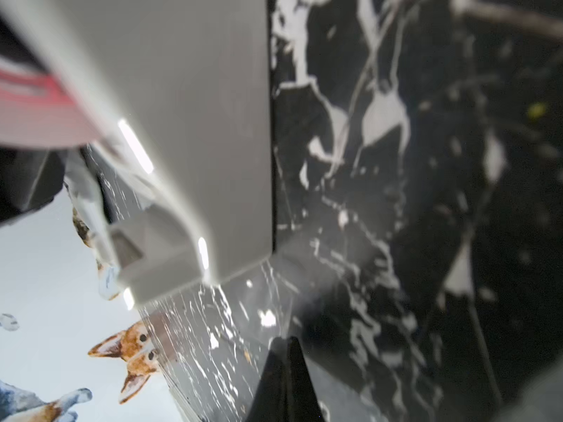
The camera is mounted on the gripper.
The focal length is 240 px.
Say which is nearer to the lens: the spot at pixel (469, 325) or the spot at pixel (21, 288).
The spot at pixel (469, 325)

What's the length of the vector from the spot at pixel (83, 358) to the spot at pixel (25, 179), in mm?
About 574mm

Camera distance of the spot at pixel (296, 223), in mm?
About 76mm

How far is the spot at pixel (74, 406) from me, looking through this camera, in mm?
About 473mm

